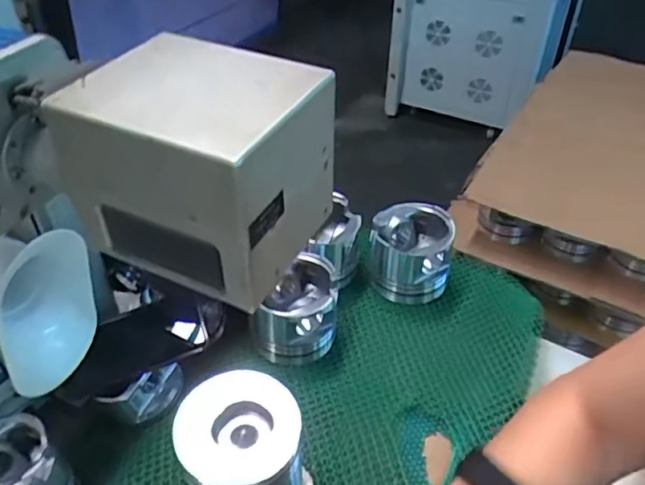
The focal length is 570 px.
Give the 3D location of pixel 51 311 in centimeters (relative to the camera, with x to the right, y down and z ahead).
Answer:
(-28.4, 7.2, 60.1)

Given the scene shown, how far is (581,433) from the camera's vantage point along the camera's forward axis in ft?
1.158

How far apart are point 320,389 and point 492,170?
83.8cm

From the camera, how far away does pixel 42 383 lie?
1.898ft

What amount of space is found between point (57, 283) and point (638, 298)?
93.6 cm

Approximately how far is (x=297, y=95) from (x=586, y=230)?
1108 mm

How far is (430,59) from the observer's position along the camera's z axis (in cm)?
276.4

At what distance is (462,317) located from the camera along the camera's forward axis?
2.554ft

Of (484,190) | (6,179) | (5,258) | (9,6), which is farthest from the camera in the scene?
(484,190)

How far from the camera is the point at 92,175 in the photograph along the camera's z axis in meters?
0.289

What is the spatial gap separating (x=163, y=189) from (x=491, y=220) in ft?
3.045

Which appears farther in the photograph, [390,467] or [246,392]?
[390,467]

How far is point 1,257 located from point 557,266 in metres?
0.909

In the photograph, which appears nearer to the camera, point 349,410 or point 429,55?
point 349,410

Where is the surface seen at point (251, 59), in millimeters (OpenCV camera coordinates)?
(-38, -97, 304)

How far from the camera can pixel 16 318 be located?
57.5 centimetres

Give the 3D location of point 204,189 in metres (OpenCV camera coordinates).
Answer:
(-0.053, -0.023, 0.256)

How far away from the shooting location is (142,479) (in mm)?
593

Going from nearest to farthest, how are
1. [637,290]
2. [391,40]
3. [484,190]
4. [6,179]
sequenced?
[6,179] → [637,290] → [484,190] → [391,40]

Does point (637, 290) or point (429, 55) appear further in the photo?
point (429, 55)

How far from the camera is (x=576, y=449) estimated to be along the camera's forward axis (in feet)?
1.162

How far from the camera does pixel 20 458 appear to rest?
1.893 feet

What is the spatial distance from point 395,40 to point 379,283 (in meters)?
2.172
